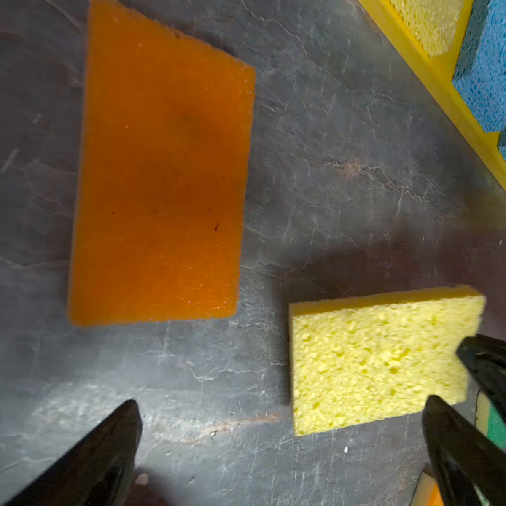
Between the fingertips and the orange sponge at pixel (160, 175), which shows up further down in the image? the fingertips
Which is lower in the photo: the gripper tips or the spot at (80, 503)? the spot at (80, 503)
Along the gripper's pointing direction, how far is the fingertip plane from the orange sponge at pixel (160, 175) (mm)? roughly 56 mm
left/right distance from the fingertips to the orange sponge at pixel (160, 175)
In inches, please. left 2.0 in
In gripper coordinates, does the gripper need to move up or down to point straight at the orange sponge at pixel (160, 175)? up
